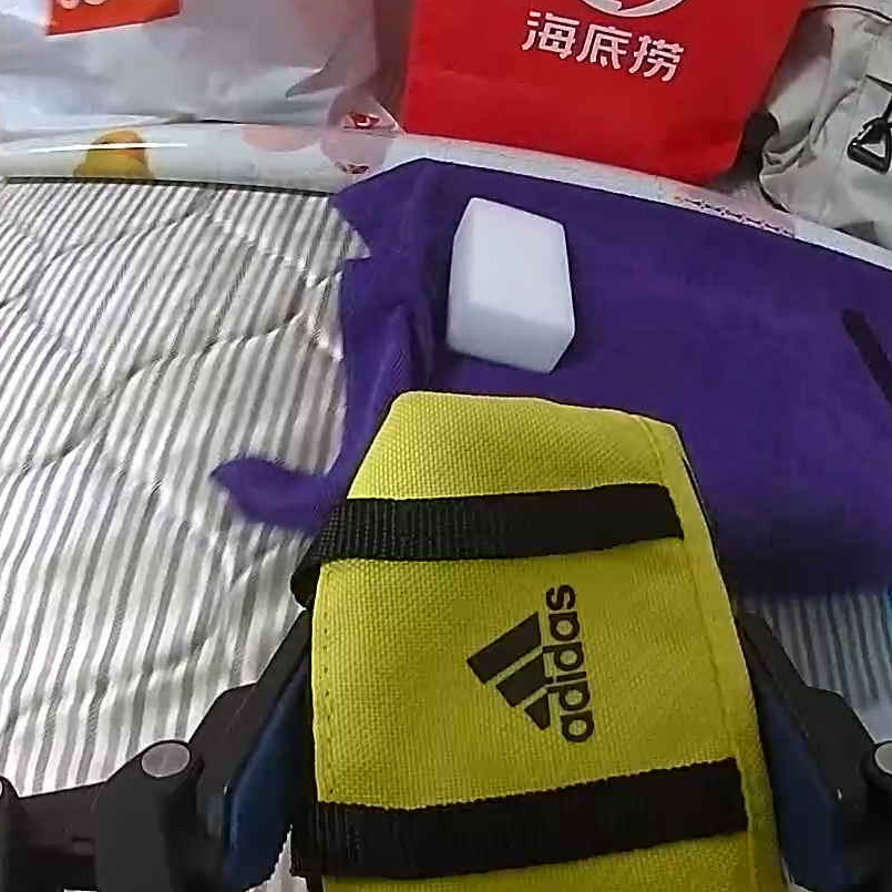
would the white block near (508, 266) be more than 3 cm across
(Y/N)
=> Y
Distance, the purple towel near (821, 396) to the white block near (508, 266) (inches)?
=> 7.3 in
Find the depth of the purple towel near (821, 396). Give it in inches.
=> 13.8 in
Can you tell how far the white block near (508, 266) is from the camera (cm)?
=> 29.4 cm
